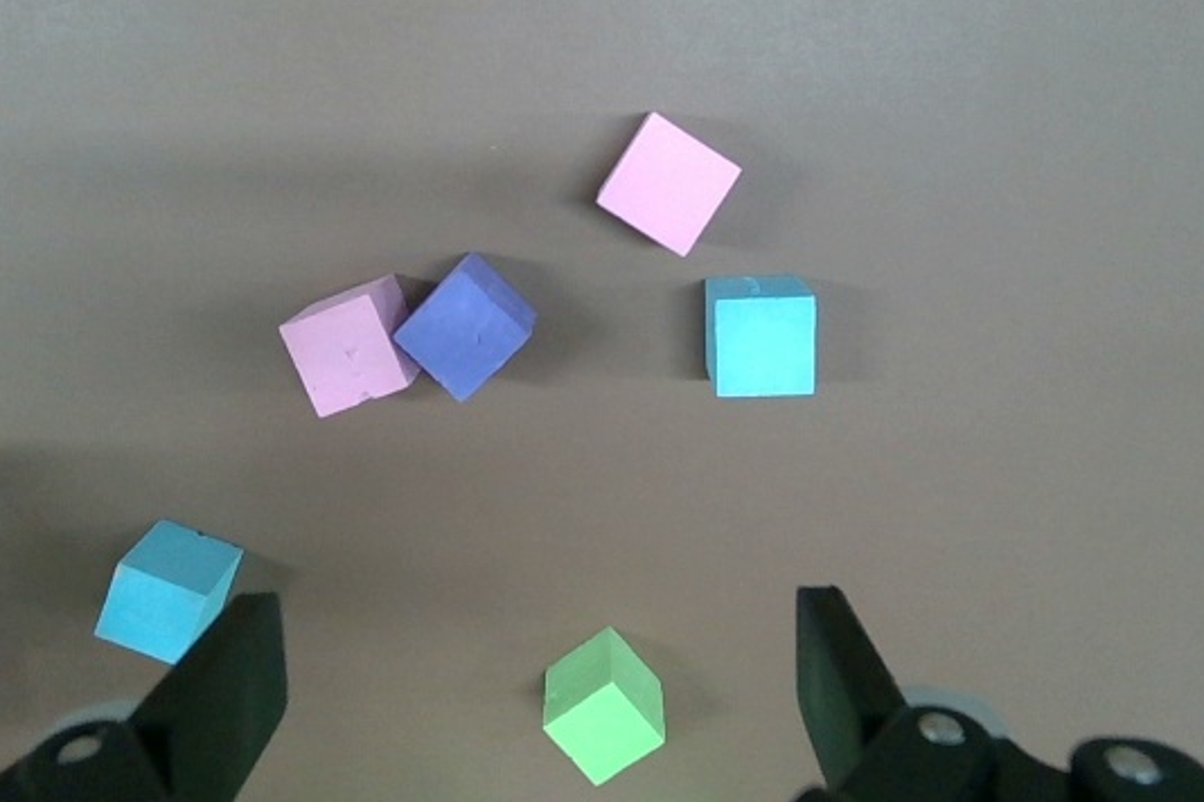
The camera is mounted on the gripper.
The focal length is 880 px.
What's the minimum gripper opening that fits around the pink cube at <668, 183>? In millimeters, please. 61 millimetres.
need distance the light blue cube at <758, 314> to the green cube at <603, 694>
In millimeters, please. 276 millimetres.
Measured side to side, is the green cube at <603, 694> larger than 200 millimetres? No.
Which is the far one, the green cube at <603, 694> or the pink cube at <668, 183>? The green cube.
